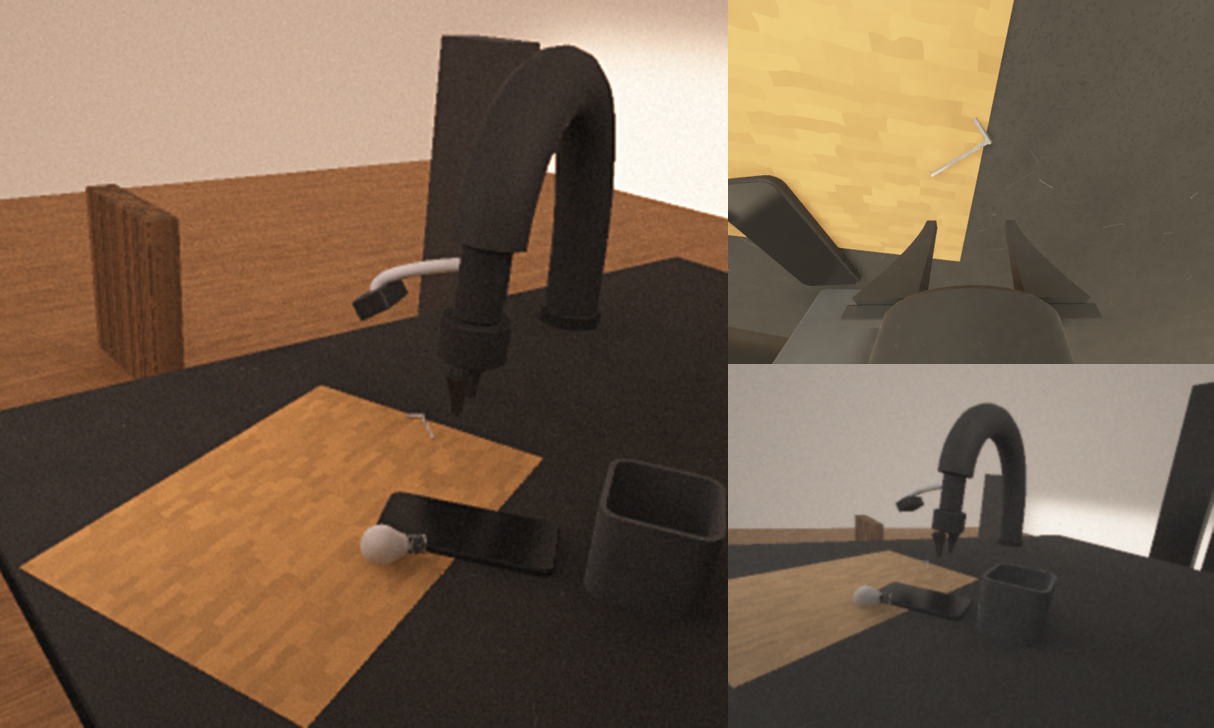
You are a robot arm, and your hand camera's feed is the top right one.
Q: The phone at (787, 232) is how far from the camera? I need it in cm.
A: 17.5 centimeters
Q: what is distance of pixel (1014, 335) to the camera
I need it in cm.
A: 5.1 centimeters
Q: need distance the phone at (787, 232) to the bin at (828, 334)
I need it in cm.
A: 13.4 centimeters
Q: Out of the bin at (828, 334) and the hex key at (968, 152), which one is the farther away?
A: the bin
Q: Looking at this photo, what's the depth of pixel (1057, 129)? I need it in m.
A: 0.124 meters
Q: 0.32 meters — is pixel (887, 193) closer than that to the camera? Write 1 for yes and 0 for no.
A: 1
